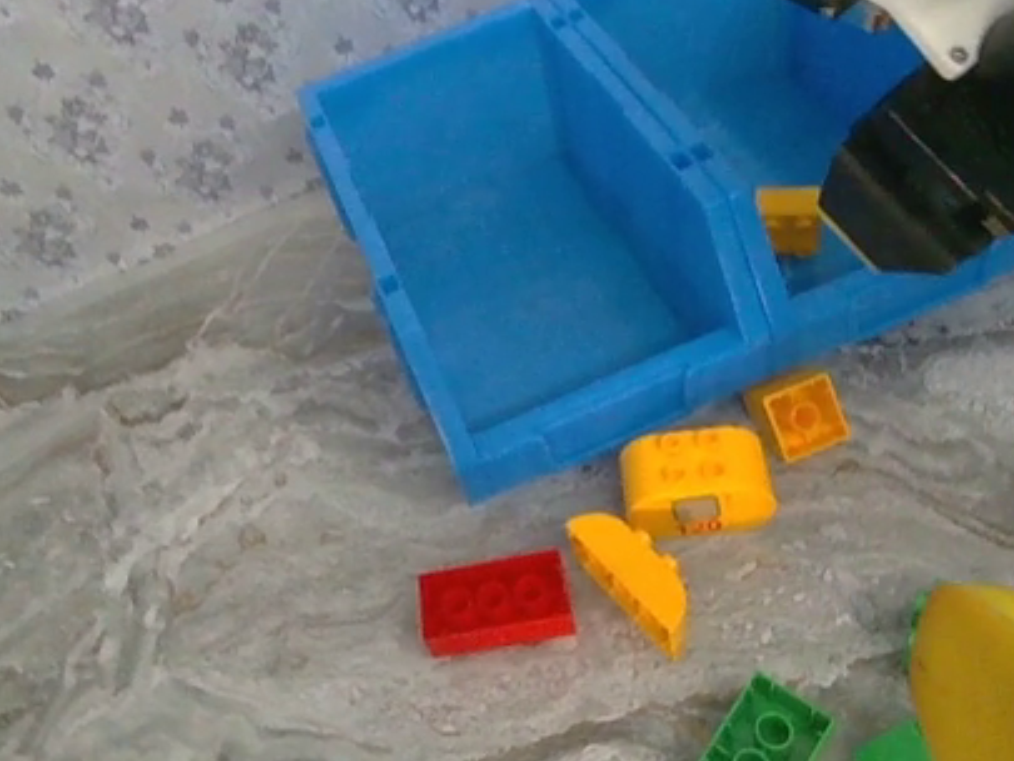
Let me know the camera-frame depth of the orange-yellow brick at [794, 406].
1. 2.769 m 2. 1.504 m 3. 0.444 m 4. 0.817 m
3
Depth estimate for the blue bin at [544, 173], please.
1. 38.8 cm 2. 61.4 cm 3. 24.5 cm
2
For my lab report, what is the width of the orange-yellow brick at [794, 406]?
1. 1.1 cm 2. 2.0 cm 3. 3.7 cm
3
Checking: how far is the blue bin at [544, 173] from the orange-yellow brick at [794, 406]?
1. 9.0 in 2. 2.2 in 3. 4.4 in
1
